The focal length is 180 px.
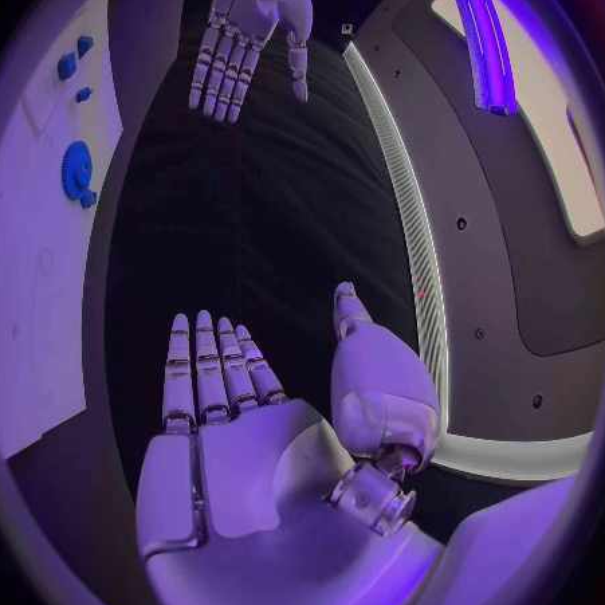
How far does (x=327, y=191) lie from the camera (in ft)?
3.330

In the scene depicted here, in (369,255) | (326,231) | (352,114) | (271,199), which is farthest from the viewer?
(352,114)

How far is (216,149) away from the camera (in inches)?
25.54

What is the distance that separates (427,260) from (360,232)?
75.6 centimetres

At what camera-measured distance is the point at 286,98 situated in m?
0.944

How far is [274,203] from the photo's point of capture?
79.7cm

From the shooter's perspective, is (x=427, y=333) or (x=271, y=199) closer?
(x=271, y=199)

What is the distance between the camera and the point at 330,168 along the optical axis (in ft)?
3.495

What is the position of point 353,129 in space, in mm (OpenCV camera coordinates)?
(500, -1292, 1360)

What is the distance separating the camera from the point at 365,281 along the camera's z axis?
109.7 centimetres

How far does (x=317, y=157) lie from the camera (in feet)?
3.314

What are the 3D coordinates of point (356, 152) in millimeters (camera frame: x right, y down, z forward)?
(469, -1013, 1293)

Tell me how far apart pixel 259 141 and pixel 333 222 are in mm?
547

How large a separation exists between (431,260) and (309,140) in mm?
1262

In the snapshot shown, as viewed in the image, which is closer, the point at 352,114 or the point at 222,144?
the point at 222,144

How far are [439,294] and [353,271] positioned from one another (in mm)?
919

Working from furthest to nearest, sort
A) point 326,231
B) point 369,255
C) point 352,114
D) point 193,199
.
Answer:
point 352,114 > point 369,255 > point 326,231 > point 193,199

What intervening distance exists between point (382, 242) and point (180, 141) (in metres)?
1.365

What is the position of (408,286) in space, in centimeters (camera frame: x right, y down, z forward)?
(93.4, -10.9, 144.0)

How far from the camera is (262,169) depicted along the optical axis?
30.66 inches

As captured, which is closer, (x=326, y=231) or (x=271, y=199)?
(x=271, y=199)

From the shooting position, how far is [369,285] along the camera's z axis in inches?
43.88

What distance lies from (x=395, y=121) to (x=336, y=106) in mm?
782
